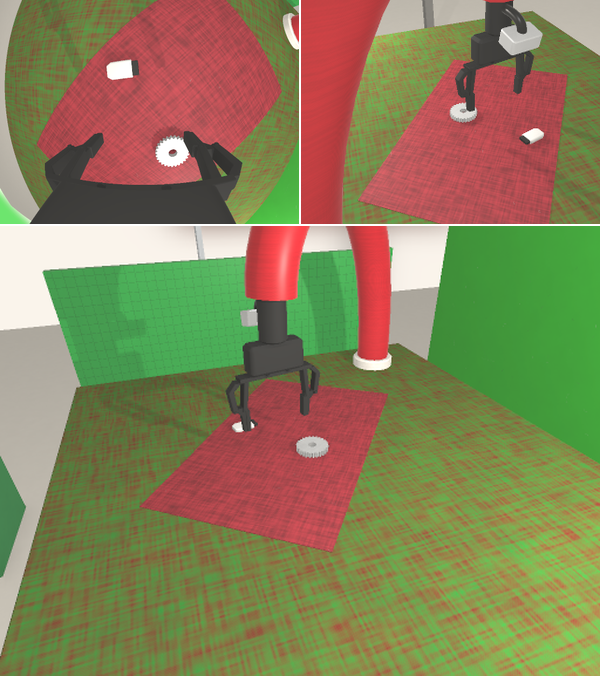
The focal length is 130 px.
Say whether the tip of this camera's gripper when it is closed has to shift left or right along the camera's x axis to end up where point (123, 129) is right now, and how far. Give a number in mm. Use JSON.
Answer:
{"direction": "left", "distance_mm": 31}

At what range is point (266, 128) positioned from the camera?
0.19 meters

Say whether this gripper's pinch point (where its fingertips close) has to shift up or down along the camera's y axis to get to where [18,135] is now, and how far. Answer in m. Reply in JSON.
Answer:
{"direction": "down", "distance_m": 0.028}

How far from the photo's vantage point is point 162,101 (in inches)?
7.15

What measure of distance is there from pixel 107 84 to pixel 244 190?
1.267 feet

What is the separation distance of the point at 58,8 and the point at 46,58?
9.6 centimetres

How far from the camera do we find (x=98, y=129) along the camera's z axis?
0.19 metres

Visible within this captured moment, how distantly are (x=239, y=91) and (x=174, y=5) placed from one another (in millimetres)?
165

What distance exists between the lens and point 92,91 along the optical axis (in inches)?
7.04

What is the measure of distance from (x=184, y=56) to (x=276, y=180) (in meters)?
0.46

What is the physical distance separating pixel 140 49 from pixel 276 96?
27.2 cm

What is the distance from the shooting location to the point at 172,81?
0.17 meters

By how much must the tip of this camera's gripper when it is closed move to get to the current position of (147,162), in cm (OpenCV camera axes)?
(0.5, 5.3, 5.7)

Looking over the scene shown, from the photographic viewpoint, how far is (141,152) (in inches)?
7.89

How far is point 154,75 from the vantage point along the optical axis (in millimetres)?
173

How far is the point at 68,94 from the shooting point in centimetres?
18.0

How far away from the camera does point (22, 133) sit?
20.1 cm

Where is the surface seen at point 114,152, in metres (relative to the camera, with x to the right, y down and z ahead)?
(-0.056, 0.066, 0.201)

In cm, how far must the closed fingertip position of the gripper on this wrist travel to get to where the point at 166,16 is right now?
16.8

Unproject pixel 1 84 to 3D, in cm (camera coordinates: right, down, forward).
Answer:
(-216.8, -40.6, 100.5)

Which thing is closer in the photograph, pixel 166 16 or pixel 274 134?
pixel 166 16

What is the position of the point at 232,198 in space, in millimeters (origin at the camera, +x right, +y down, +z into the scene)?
(209, 216, 236)

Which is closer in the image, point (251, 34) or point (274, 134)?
point (251, 34)

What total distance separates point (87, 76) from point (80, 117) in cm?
6.5
